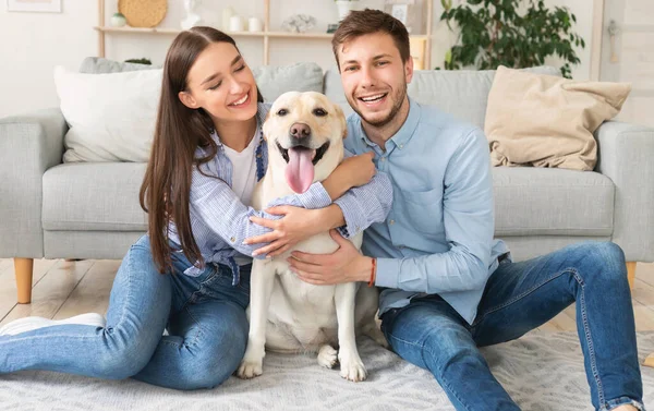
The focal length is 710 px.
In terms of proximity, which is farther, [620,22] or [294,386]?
[620,22]

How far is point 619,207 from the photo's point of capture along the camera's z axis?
8.95 feet

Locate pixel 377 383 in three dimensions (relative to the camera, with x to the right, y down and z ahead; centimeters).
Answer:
(13, 44, 178)

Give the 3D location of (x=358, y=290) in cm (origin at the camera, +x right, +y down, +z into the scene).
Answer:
(8, 23, 191)

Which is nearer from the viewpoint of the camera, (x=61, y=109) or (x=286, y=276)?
(x=286, y=276)

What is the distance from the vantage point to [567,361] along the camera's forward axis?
2.02m

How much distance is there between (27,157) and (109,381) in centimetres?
116

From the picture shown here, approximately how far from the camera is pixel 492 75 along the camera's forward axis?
10.8 ft

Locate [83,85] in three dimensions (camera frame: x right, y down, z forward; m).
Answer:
(-1.01, -0.50, 2.96)

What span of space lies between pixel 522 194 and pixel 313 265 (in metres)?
1.22

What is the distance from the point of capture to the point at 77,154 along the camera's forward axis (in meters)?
2.83

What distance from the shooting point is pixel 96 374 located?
168cm

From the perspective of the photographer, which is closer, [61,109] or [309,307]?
[309,307]

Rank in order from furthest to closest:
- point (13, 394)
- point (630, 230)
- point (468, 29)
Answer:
point (468, 29) > point (630, 230) > point (13, 394)

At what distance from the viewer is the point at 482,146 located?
5.77 feet

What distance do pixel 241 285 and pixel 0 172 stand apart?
1.17 metres

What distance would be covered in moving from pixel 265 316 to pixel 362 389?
30 centimetres

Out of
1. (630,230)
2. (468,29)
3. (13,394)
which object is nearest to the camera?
(13,394)

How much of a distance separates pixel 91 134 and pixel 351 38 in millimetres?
1495

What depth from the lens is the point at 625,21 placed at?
5543mm

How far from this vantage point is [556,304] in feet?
5.47

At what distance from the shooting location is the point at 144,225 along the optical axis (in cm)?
260

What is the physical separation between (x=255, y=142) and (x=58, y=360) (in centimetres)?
72
